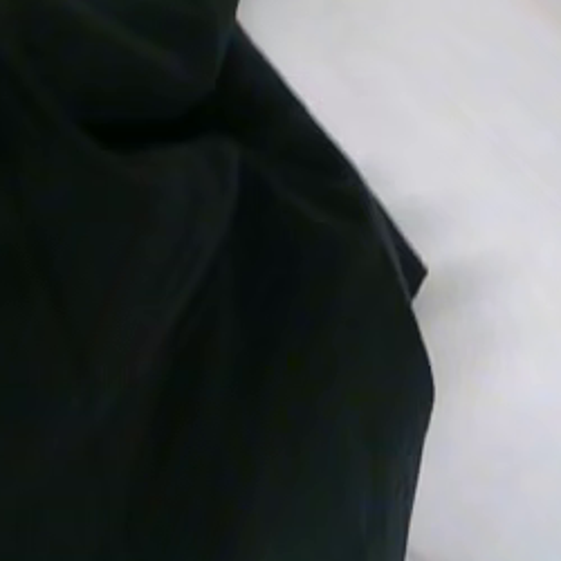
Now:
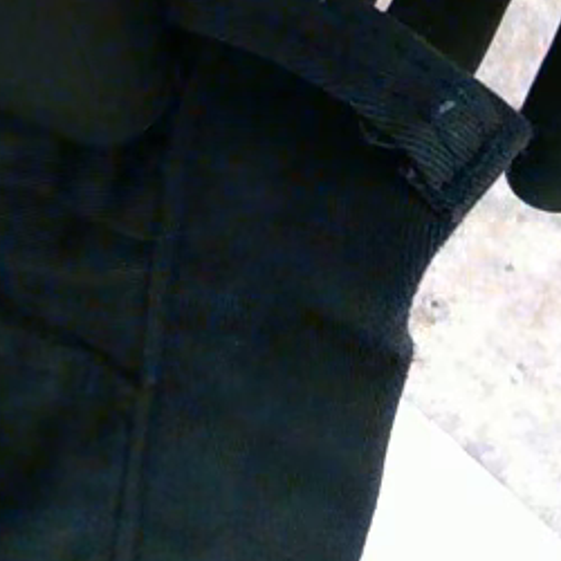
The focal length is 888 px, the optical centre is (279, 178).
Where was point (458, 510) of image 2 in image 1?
out of view
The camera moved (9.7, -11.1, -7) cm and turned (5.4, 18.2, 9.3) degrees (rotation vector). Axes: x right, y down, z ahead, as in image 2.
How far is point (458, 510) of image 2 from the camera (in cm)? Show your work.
Same point in image 1: out of view, so can't triangulate
Estimated depth: about 63.8 cm
